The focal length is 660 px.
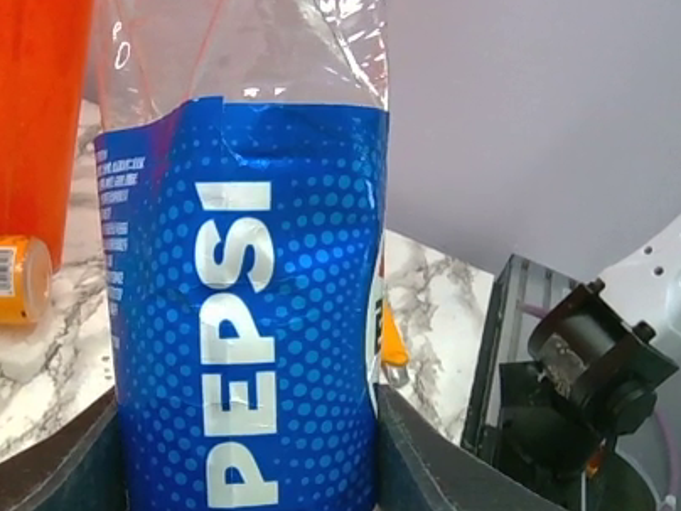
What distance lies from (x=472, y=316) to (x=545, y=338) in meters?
0.21

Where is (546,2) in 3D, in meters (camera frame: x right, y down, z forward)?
(0.196, -0.240, 0.671)

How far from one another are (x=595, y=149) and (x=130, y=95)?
2.260 feet

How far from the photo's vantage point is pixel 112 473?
0.362 ft

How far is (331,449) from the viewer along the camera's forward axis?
11.0cm

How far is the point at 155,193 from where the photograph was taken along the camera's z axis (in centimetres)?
10.7

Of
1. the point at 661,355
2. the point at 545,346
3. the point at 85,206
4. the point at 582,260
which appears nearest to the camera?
the point at 661,355

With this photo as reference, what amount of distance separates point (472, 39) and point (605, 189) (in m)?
0.21

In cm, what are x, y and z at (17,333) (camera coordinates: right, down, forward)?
(-24.1, 5.7, 47.0)

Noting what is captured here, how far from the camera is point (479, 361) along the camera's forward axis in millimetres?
626

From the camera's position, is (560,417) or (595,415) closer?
(595,415)

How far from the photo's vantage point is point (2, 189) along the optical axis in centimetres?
45.9

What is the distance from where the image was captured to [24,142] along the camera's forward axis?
44.5 centimetres

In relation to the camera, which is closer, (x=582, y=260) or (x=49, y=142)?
(x=49, y=142)

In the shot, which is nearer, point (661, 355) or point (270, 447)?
point (270, 447)

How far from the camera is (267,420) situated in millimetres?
105

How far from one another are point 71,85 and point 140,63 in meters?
0.37

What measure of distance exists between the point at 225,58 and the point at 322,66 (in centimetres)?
1.6

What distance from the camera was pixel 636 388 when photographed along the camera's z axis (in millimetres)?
446

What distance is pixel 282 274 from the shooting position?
0.10 meters

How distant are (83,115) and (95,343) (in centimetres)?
39.6

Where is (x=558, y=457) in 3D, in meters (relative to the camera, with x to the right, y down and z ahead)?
(0.166, 0.154, 0.504)

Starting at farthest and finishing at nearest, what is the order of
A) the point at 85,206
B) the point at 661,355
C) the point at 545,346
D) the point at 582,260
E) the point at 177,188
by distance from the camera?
the point at 582,260 > the point at 85,206 > the point at 545,346 > the point at 661,355 > the point at 177,188
